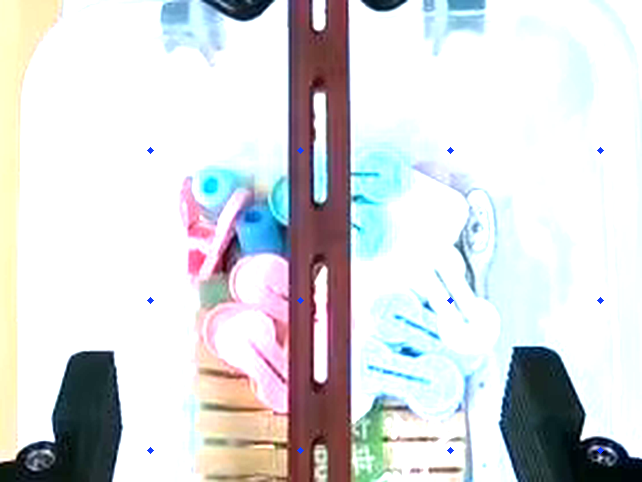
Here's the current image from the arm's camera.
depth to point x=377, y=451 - 419 mm.
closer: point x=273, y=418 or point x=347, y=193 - Point x=347, y=193.
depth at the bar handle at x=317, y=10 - 284 mm.
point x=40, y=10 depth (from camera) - 500 mm.
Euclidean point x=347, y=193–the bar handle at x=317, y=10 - 60 mm.
